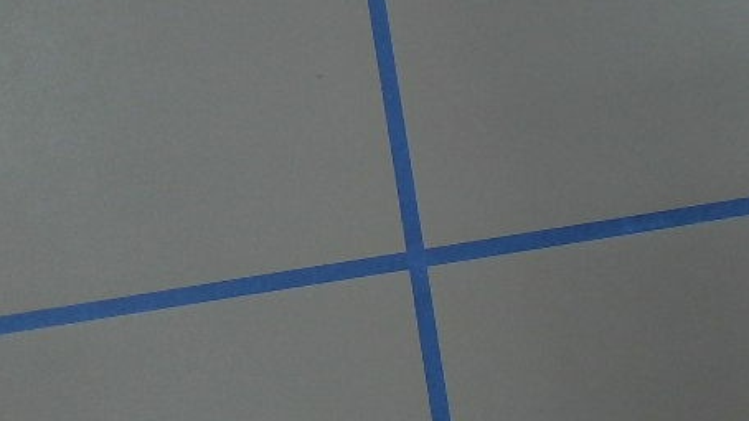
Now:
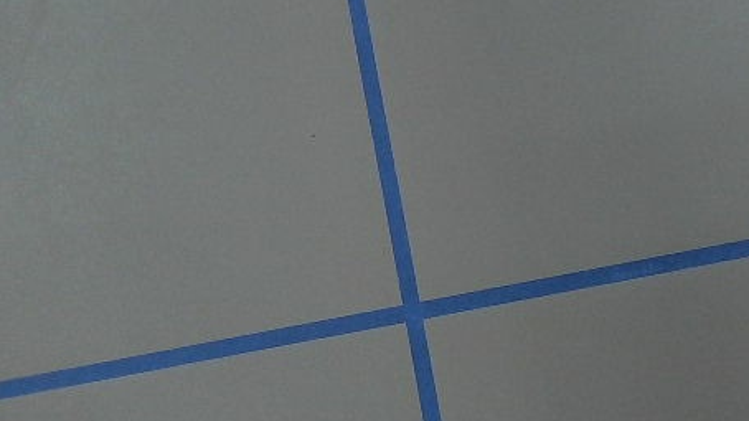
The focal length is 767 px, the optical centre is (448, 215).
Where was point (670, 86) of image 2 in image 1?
[686, 37]
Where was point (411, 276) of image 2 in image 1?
[416, 223]
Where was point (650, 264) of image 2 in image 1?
[660, 218]
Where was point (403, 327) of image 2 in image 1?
[406, 274]
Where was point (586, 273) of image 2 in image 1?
[594, 225]
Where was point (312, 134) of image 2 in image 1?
[318, 74]
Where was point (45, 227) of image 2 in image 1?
[39, 161]
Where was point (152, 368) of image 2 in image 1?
[148, 309]
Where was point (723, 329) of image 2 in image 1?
[731, 285]
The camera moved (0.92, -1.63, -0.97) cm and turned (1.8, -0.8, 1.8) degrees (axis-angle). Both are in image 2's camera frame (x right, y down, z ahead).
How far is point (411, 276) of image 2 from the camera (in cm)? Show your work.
In image 1: (416, 223)
Lens distortion: small
With the camera's turn undone = (416, 223) rotated by (-1.8, 0.8, -1.8) degrees = (427, 248)
Disparity in y = 248 - 276 = -28 px
Pixels from centre = 248 - 215 = 33 px
Depth = (focal length × move down - pixels from centre × move ahead) / disparity = (767 × (-1.63) - 33 × (-0.97)) / (-28) = (-1250.21 - (-32.01)) / (-28) = -1218.2 / (-28) = 43.5 cm
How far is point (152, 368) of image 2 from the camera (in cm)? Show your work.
In image 1: (148, 309)
Lens distortion: small
With the camera's turn undone = (148, 309) rotated by (-1.8, 0.8, -1.8) degrees = (162, 342)
Disparity in y = 342 - 368 = -26 px
Pixels from centre = 342 - 215 = 127 px
Depth = (focal length × move down - pixels from centre × move ahead) / disparity = (767 × (-1.63) - 127 × (-0.97)) / (-26) = (-1250.21 - (-123.19)) / (-26) = -1127.02 / (-26) = 43.3 cm
